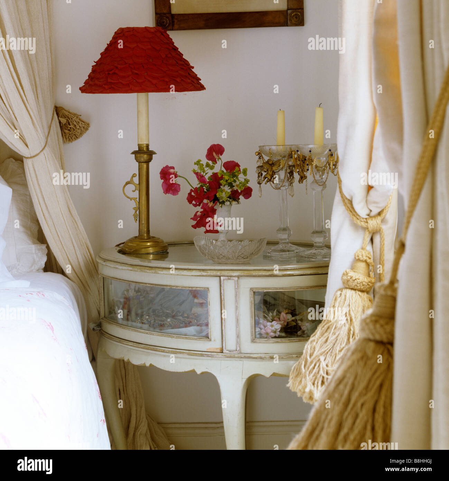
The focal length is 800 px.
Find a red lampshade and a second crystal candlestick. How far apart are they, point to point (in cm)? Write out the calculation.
Red lampshade: pixel (141, 64), depth: about 177.8 cm
Second crystal candlestick: pixel (319, 174), depth: about 174.5 cm
Difference in the image plane: about 46.7 cm
Depth difference = 177.8 - 174.5 = 3.3 cm
Distance = sqrt(difference in the image plane^2 + depth difference^2) = sqrt(46.7^2 + 3.3^2) = 46.8 cm
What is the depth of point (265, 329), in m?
1.685
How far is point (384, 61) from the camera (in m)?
1.147
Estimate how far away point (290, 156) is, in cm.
174.8
